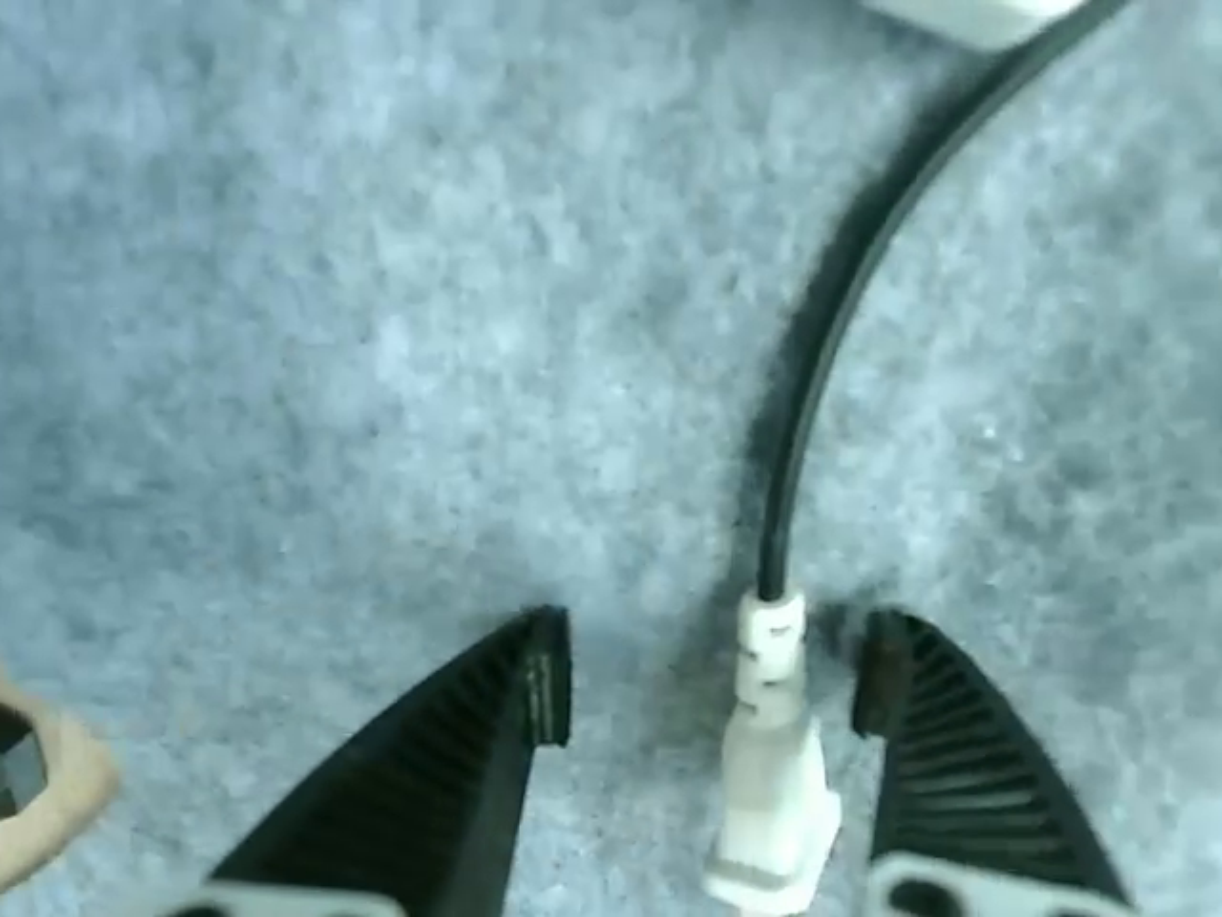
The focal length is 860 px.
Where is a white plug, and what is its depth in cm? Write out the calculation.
Pixel: (774, 812)
Opposite edges: (722, 748), (824, 762)
Apparent size = √((824 − 722)² + (762 − 748)²) = 103 px
Physical size ≈ 1.4 cm
Distance = focal length × physical size ÷ apparent size = 860 × 1.4 ÷ 103 = 11.7 cm
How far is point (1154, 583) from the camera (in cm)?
10.5
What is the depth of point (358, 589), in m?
0.126
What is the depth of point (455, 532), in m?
0.119
